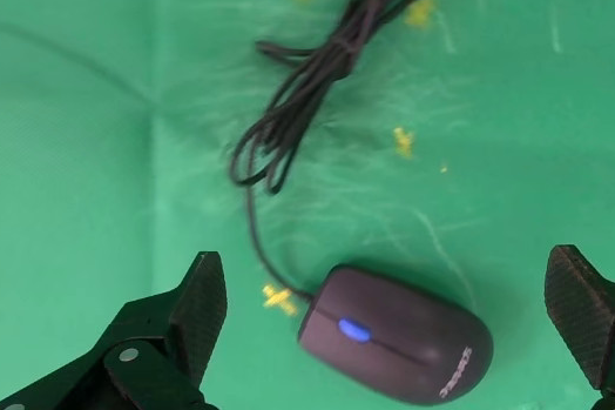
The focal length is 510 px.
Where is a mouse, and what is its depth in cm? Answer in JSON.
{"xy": [396, 335], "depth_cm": 26.5}
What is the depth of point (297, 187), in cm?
24.9
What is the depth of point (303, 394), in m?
0.290
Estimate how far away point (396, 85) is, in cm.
24.3
